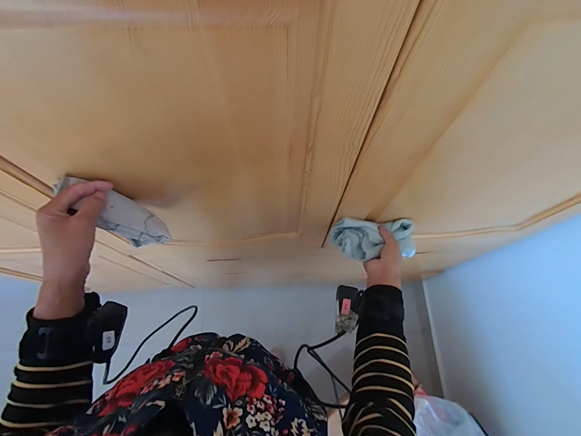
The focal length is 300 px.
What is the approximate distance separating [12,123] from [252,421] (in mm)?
383

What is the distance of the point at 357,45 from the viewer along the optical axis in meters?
0.227

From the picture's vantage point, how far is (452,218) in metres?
0.613

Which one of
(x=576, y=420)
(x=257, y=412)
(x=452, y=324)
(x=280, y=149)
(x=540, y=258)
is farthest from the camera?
(x=452, y=324)

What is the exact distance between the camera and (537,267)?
0.946 m

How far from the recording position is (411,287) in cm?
136.1

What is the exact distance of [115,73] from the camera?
0.867 ft

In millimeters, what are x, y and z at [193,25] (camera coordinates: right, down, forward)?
(-68, -135, 213)

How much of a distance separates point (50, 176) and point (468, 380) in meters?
1.263

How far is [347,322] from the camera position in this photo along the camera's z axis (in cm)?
46.5

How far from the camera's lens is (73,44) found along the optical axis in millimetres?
232

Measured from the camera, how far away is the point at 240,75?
256 millimetres

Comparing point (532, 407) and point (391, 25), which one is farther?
point (532, 407)

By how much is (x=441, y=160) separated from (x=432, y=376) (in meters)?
1.061

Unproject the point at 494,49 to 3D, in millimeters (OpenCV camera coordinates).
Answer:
(161, -133, 241)

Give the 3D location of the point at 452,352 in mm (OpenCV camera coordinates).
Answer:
(587, 488, 1105)

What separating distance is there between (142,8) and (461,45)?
0.747 feet

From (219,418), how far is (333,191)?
0.321 metres

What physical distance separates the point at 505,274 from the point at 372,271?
2.536 ft

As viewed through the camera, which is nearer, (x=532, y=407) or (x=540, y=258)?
(x=532, y=407)

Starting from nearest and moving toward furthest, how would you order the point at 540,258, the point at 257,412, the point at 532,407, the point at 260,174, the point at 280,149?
the point at 257,412 → the point at 280,149 → the point at 260,174 → the point at 532,407 → the point at 540,258

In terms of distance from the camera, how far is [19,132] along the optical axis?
0.335 meters

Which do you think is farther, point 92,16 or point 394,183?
point 394,183
